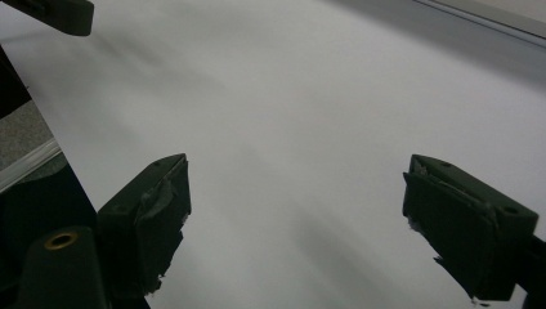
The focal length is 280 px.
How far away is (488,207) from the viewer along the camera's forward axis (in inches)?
2.57

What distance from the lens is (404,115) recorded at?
19.1 cm

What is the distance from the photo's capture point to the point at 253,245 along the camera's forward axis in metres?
0.159

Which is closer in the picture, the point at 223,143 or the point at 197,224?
the point at 197,224

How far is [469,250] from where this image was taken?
0.070 m

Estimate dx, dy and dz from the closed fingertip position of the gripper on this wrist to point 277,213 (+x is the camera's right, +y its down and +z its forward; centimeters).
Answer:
(-0.6, 2.9, 5.4)

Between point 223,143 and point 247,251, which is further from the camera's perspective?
point 223,143

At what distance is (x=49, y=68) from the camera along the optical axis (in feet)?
0.865

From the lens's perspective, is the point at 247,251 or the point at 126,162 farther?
the point at 126,162

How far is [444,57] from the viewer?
8.38 inches

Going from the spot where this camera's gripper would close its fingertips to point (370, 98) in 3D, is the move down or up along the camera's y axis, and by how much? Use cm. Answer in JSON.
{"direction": "up", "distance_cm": 4.7}

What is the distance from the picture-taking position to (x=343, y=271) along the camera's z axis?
14.6cm

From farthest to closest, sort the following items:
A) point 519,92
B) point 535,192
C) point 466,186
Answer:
point 519,92
point 535,192
point 466,186

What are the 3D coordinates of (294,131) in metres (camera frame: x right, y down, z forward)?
(0.015, -0.015, 0.196)

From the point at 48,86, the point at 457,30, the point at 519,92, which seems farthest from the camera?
the point at 48,86

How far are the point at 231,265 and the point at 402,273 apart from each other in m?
0.090

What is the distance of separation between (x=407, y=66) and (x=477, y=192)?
0.560ft

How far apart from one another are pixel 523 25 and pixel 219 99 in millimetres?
234

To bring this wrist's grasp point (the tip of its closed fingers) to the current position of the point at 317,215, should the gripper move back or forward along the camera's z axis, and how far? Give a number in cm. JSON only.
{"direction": "forward", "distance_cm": 5.1}

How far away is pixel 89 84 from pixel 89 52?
48mm

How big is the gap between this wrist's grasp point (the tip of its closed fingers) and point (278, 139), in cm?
8.3

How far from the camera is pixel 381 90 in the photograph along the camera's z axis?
205 mm

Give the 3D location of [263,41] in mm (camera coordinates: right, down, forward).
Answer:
(-8, -100, 250)

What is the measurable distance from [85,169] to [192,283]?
119mm

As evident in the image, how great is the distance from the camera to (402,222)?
0.508 ft

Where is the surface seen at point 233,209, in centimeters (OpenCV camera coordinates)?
(-2.4, 3.4, 17.1)

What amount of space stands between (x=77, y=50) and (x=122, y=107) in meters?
0.106
